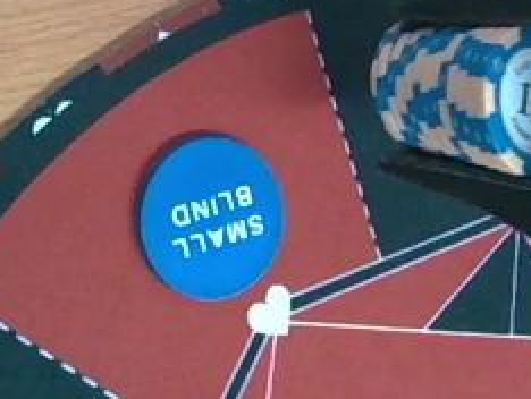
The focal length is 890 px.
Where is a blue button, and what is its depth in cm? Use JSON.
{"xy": [209, 198], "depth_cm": 26.8}
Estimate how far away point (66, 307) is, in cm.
24.6
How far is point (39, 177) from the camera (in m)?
0.25
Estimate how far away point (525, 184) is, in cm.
22.6
